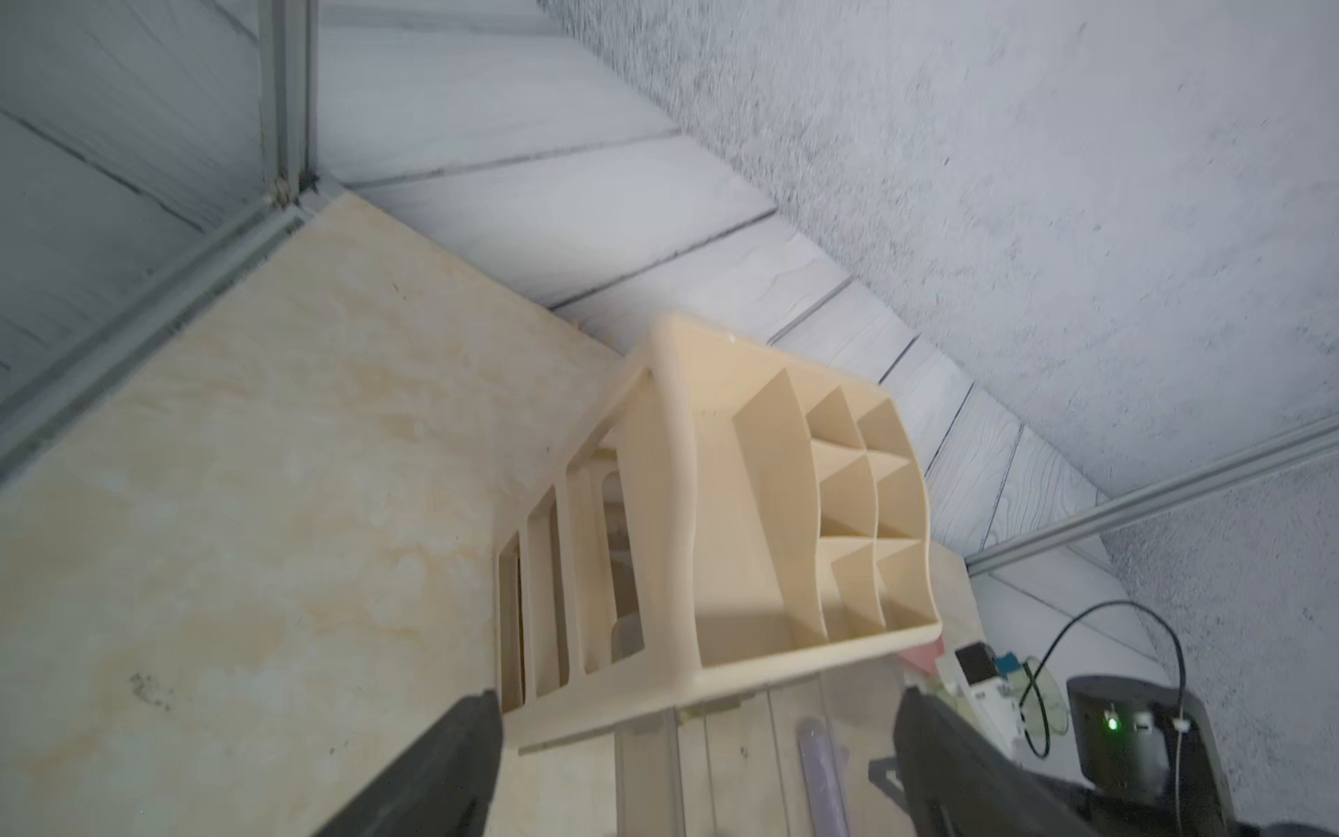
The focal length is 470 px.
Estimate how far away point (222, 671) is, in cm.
28.7
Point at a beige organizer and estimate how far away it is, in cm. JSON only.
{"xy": [713, 562], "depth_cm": 24.5}
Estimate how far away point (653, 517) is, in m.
0.22
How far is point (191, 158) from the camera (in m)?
0.39
